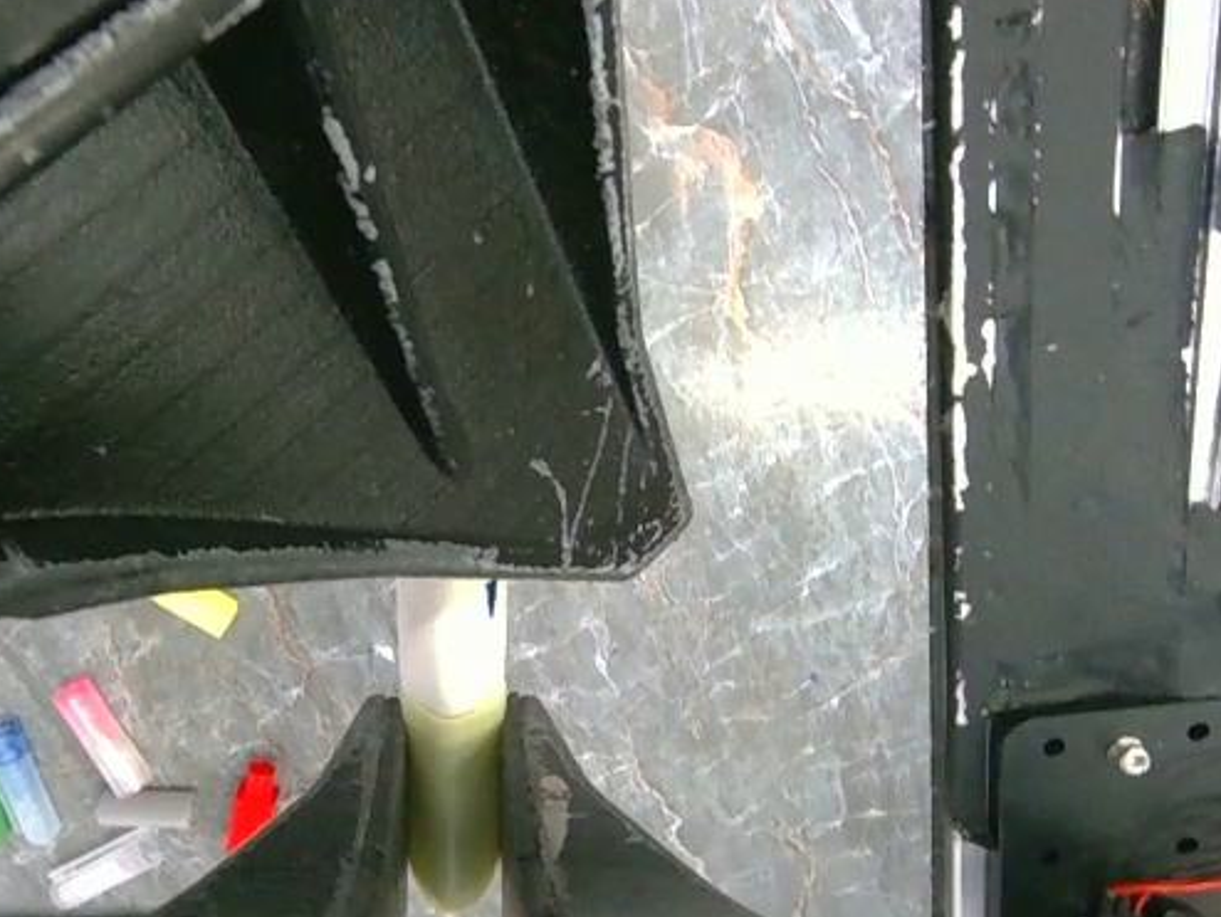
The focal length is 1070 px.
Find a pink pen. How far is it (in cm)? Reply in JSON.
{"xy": [80, 703], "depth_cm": 33.1}
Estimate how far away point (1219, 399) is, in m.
0.28
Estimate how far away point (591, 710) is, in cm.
32.9
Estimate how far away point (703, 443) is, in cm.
29.5
